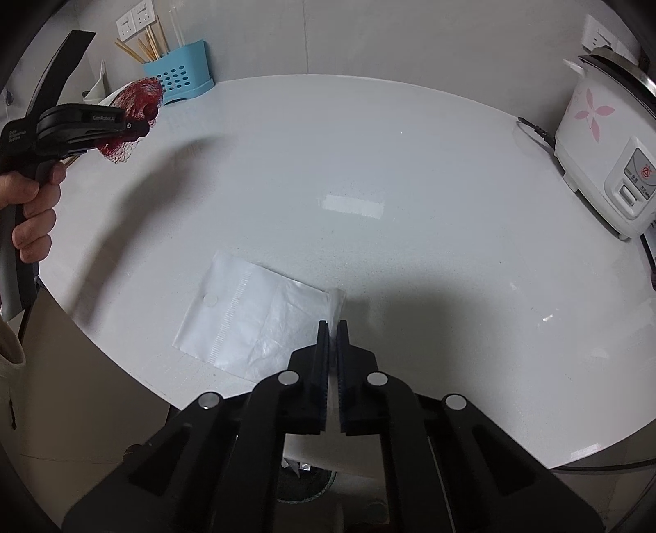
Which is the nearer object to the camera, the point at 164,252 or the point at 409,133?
the point at 164,252

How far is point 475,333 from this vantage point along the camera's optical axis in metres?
0.146

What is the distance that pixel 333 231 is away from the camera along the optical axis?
190mm

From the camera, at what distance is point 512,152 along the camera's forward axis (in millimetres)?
263

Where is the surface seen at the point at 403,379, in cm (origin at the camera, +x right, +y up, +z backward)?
(4.0, -6.6, -13.4)

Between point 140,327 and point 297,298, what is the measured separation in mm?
131

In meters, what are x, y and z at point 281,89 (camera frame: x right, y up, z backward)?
(-0.094, 0.311, -0.357)

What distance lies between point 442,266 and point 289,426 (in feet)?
0.490

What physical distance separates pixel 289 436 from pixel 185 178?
0.270 metres

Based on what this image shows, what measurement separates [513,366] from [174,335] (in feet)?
0.779

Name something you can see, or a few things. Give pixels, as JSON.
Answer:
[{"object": "flowered rice cooker", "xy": [603, 135]}]

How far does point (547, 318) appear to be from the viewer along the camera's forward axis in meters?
0.147

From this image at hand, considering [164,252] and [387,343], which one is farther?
[164,252]

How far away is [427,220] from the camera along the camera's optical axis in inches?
7.66

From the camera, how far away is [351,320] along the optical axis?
6.05 inches

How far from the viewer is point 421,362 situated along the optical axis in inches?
5.48

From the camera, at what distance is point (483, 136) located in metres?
0.278

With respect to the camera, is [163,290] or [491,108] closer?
[163,290]
